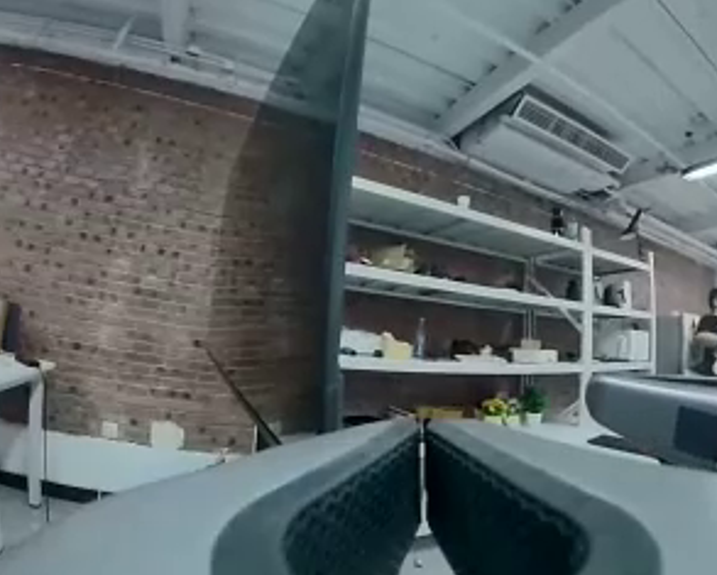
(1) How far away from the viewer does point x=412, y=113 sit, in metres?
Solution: ~2.779 m
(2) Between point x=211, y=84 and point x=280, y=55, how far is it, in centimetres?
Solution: ~53.2 cm
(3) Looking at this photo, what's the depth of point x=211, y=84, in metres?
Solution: ~2.116 m
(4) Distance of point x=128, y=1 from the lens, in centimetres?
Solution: ~180.7 cm
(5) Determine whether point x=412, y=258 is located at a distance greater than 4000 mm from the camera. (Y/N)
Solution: N
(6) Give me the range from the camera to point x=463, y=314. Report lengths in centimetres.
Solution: ~268.5 cm
